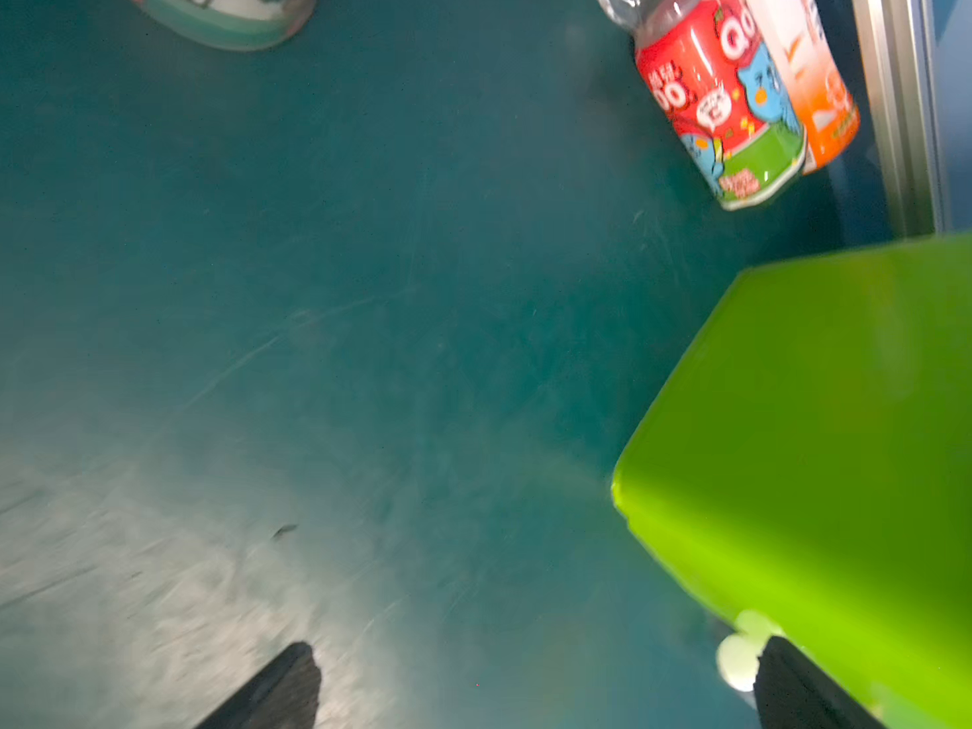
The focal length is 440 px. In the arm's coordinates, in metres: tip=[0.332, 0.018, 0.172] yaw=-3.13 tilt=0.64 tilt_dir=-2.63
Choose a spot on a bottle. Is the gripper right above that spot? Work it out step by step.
Bottle: at (704, 59)
Spot straight below the gripper: (355, 459)
Error right in the image: about 0.182 m
Error up in the image: about 0.196 m
Image right, in the arm's axes = (cos(yaw), sin(yaw)) = (cos(-3.13), sin(-3.13)) = (-1.000, -0.012)
Image up, in the arm's axes = (-sin(yaw), cos(yaw)) = (0.012, -1.000)
Move = error right * image right + error up * image up = 0.182 * (-1.000, -0.012) + 0.196 * (0.012, -1.000) = (-0.180, -0.198) m
Goal = tip + move = (0.332, 0.018) + (-0.180, -0.198) = (0.152, -0.180) m
Distance to move = sqrt((-0.180)^2 + (-0.198)^2) = 0.268 m
Lined up (within 0.02 m)? 0.268 >= 0.02, so no
